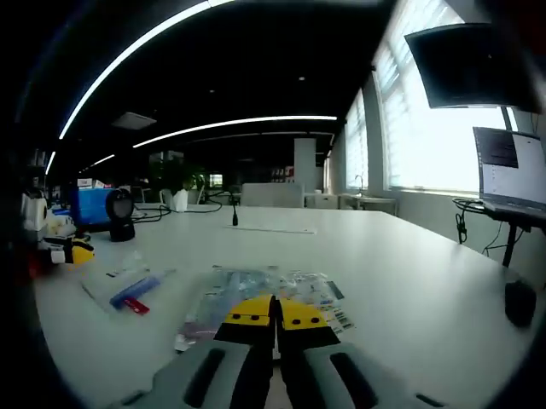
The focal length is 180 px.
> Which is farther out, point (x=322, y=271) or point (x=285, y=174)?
point (x=285, y=174)
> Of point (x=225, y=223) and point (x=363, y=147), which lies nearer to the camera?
point (x=225, y=223)
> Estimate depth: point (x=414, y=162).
1.24 m
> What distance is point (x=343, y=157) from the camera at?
4.07 m
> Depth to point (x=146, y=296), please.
0.16 m
